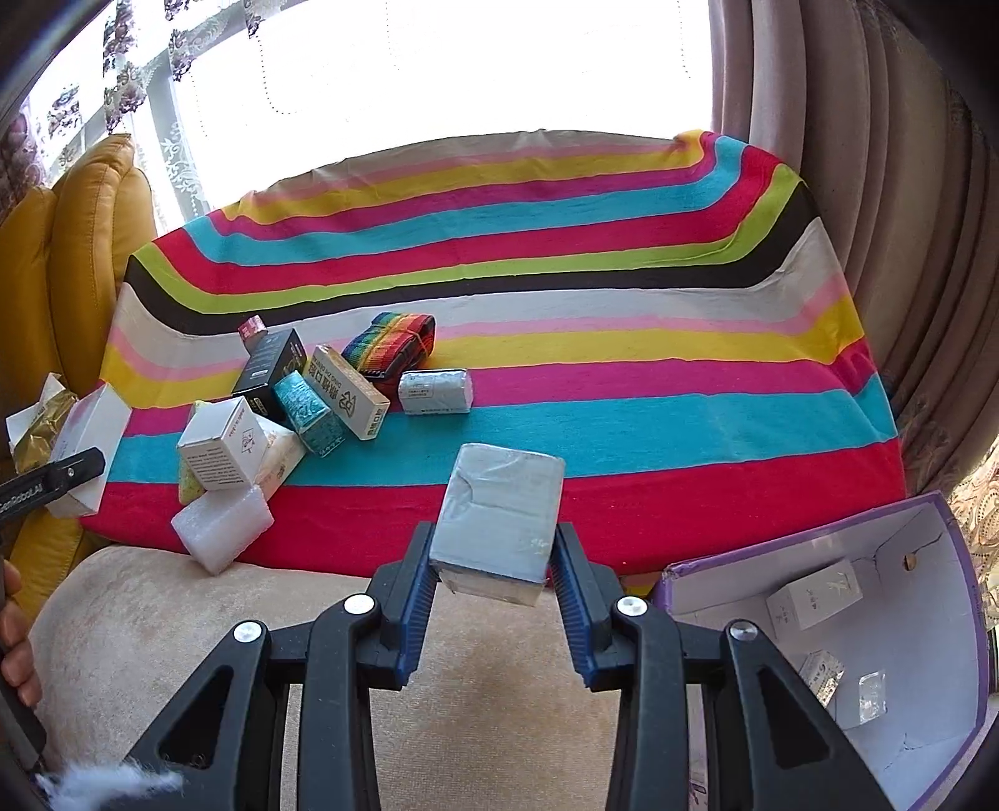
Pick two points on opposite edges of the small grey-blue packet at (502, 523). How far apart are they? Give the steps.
Actual size ≈ 3.3 cm
Edges: (440, 511), (554, 534)
Apparent size = √((554 - 440)² + (534 - 511)²) = 116 px
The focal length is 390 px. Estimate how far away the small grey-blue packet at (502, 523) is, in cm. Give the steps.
Distance from the camera = focal length · actual size / apparent size = 390 · 3.3 / 116 = 11.1 cm
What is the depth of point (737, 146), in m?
0.32
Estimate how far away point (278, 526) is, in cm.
21.5
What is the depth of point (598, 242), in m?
0.43
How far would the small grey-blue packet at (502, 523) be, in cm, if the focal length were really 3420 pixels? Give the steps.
Distance from the camera = focal length · actual size / apparent size = 3420 · 3.3 / 116 = 97.3 cm
